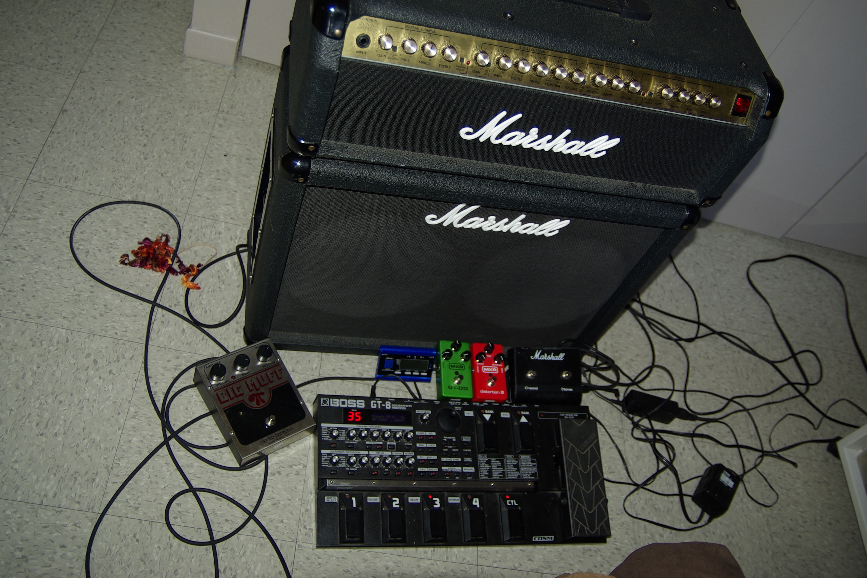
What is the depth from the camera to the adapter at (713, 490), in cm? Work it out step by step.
Edges: (733, 471), (710, 517)
True size across the line of sight: about 10.0 cm
Size in pixels = sqrt((733 - 710)^2 + (517 - 471)^2) = 51 px
Focal length: about 810 px
Distance from the camera = focal length * true size / size in pixels = 810 * 10.0 / 51 = 158.8 cm
